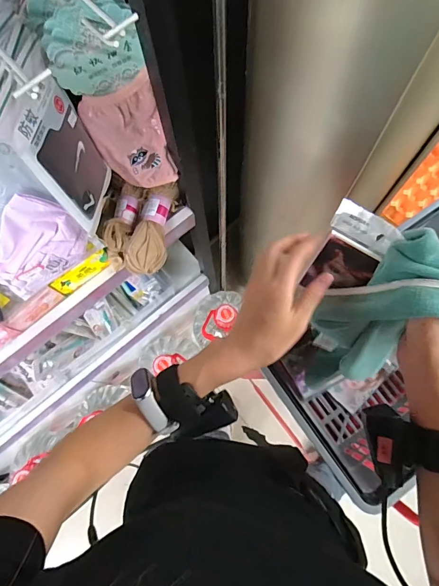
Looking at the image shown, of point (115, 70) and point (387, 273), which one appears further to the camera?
point (115, 70)

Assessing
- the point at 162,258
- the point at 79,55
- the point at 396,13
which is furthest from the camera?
the point at 162,258

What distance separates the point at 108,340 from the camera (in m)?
0.987

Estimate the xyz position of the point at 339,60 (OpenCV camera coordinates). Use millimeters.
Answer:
(172, -334, 542)

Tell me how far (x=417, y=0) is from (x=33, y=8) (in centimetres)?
45.4

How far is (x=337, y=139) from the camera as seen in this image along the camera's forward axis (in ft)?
2.123

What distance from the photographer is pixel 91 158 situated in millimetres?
516

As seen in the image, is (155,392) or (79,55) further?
(79,55)

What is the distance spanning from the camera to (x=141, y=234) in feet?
2.131

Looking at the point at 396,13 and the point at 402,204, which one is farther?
the point at 402,204

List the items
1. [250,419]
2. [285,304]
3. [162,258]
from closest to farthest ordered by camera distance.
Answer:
[285,304] < [162,258] < [250,419]

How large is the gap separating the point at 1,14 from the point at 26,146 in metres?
0.158

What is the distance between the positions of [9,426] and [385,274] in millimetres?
1005

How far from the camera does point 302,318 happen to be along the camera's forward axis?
1.169 feet

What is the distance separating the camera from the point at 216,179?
31.13 inches

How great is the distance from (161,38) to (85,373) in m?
0.827

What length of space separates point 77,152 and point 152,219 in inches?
7.86

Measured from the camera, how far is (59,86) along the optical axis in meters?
0.456

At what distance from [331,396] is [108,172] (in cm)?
54.6

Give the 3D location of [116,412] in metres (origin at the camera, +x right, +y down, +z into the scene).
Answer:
(-0.099, 0.115, 0.365)

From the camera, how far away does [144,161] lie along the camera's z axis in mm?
586

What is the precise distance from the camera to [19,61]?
40.0cm

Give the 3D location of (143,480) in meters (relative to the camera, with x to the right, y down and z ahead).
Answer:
(-0.095, 0.233, 0.470)
